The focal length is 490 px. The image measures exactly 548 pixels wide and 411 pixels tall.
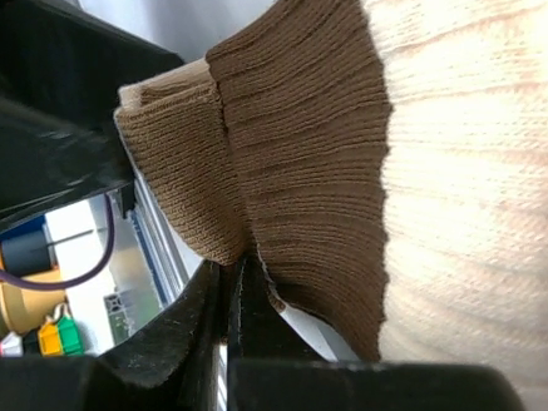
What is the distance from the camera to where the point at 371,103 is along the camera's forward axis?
0.283 feet

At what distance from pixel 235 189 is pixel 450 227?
0.237ft

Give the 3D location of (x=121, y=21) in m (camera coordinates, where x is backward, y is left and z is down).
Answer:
(-0.269, 0.085, -0.102)

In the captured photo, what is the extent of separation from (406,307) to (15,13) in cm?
16.1

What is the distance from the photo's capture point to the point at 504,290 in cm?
6.7

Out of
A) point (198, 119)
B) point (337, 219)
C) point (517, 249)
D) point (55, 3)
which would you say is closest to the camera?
point (517, 249)

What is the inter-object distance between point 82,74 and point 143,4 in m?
0.063

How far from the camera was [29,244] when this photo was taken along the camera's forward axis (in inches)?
88.72

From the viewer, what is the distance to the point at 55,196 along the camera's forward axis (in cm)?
12.7

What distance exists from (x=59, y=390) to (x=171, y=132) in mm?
101

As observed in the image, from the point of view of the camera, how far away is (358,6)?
0.265ft

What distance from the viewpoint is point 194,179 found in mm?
132

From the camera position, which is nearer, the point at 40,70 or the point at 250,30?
the point at 250,30

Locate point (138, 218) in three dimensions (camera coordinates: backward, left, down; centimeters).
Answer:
(-39.2, 10.9, 1.1)

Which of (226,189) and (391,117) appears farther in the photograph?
(226,189)

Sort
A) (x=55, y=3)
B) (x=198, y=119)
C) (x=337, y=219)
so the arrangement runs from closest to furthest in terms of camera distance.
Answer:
(x=337, y=219)
(x=198, y=119)
(x=55, y=3)

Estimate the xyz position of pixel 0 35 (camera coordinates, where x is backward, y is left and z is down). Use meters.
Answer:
(-0.171, 0.098, -0.061)

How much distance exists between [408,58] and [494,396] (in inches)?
2.15

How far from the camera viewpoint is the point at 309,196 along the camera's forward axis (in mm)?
111

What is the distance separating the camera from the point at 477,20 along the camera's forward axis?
63 mm

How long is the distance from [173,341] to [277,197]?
0.049 meters

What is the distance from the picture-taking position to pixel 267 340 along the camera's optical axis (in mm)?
84

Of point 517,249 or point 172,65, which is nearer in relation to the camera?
point 517,249
